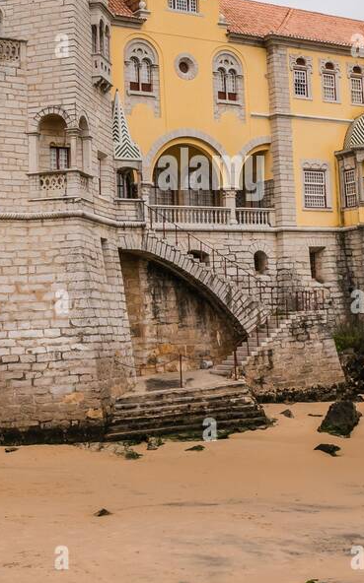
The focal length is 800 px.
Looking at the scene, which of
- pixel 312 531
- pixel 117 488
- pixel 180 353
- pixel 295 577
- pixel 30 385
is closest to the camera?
pixel 295 577

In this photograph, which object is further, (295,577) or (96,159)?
(96,159)

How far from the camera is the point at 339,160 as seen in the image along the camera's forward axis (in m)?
34.1

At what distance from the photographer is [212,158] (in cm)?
3234

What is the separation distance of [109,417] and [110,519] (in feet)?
26.6

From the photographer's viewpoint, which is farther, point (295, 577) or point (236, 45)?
point (236, 45)

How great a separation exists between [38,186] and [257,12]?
16.6 meters

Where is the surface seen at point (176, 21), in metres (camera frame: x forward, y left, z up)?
(31.25, 0.24, 10.81)

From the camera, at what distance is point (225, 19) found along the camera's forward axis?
32.9 metres

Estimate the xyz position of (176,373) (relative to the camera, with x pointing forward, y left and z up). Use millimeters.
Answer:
(27996, 189, -2785)

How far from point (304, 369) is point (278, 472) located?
404 inches

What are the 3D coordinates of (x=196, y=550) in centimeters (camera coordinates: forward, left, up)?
(1244, -23, -387)

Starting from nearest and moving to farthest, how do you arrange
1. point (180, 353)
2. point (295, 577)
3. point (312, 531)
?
point (295, 577) < point (312, 531) < point (180, 353)

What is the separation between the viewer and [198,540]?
42.8 feet

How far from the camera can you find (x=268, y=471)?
19.0 m

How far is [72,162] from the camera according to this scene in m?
23.7

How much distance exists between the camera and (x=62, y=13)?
2347 centimetres

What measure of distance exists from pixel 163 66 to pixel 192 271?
8.88 m

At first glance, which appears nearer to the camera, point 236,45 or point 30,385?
point 30,385

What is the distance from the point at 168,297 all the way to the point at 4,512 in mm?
14352

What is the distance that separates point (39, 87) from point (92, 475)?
37.8 feet

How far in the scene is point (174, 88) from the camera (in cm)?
3126

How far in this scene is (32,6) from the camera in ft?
78.1
